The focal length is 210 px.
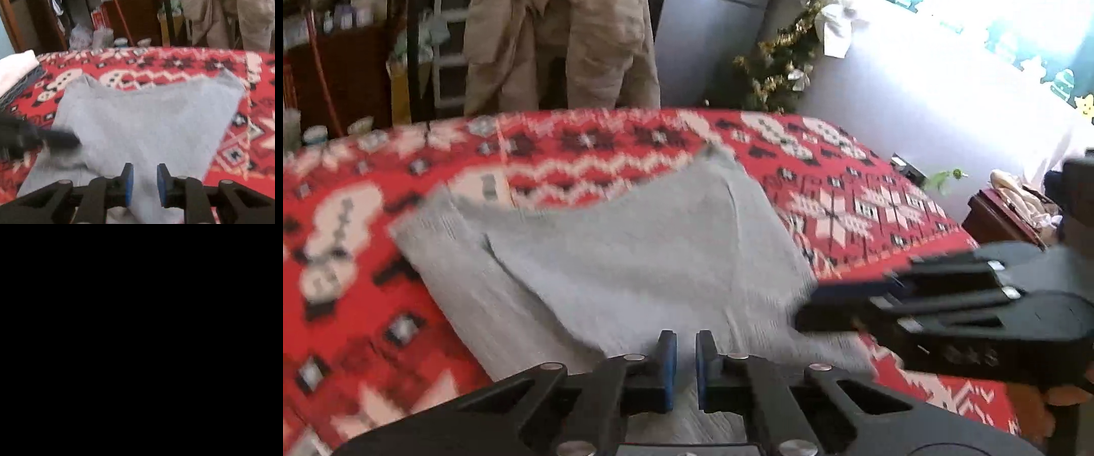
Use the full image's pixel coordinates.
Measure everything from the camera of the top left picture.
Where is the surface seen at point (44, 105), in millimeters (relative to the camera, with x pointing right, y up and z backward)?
(-181, 13, -374)

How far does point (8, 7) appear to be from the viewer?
1.421 meters

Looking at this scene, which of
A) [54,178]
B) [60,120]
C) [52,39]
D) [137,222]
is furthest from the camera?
[52,39]

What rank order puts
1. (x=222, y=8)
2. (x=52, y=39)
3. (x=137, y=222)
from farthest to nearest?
(x=52, y=39)
(x=222, y=8)
(x=137, y=222)

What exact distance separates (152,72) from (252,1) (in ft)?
2.227

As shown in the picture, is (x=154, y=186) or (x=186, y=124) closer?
(x=154, y=186)

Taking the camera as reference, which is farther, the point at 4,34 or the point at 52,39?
the point at 52,39

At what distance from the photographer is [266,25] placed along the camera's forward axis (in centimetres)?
73.6

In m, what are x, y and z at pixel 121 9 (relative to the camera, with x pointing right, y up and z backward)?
(-0.143, 0.906, -1.676)

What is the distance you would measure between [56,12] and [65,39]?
334mm

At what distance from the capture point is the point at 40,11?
2368mm

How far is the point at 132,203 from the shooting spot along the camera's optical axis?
0.561ft

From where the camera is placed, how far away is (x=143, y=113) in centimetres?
25.7

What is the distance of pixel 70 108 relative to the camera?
11.70 inches

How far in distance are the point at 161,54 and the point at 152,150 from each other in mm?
292

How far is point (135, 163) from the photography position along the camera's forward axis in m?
0.202

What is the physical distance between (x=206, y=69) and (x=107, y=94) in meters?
0.183

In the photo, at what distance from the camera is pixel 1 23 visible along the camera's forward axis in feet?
4.733

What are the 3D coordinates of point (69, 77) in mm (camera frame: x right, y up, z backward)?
(-152, 77, -445)

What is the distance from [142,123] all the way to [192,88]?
0.085 metres

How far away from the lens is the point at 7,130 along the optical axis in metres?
0.179

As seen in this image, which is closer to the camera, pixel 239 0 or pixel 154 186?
pixel 154 186

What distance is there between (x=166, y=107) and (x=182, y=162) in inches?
3.22
